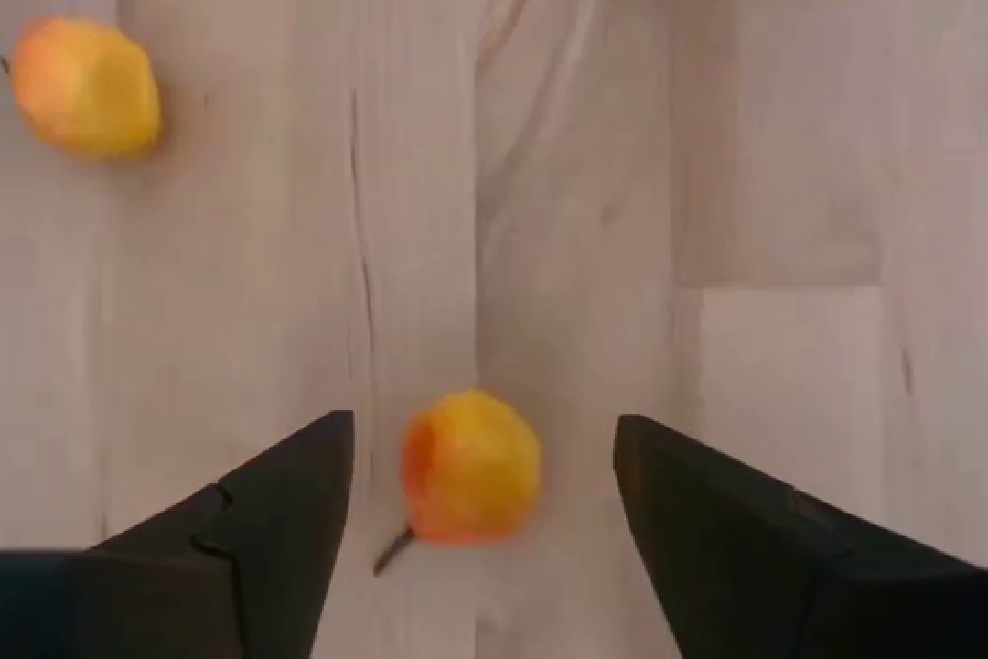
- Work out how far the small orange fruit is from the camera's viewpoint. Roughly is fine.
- 11 cm
